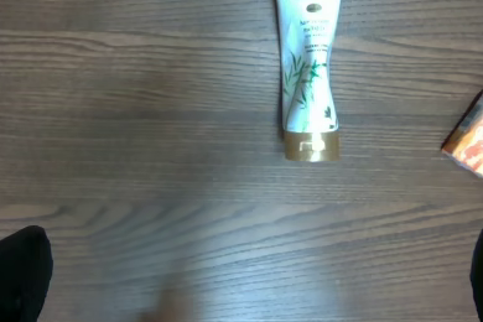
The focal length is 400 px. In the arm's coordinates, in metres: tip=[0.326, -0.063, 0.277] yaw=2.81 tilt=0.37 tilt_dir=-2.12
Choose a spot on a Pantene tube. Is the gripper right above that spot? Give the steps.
Pantene tube: at (308, 32)
Where the gripper would land: (225, 115)
Error right in the image ≈ 0.069 m
Error up in the image ≈ 0.075 m
Image right, in the arm's axes = (cos(yaw), sin(yaw)) = (cos(2.81), sin(2.81)) = (-0.946, 0.326)
Image up, in the arm's axes = (-sin(yaw), cos(yaw)) = (-0.326, -0.946)
Move = error right * image right + error up * image up = 0.069 * (-0.946, 0.326) + 0.075 * (-0.326, -0.946) = (-0.090, -0.048) m
Goal = tip + move = (0.326, -0.063) + (-0.090, -0.048) = (0.236, -0.111) m
Length of the move = sqrt((-0.090)^2 + (-0.048)^2) = 0.102 m
Lined up (within 0.02 m)? 0.102 >= 0.02, so no
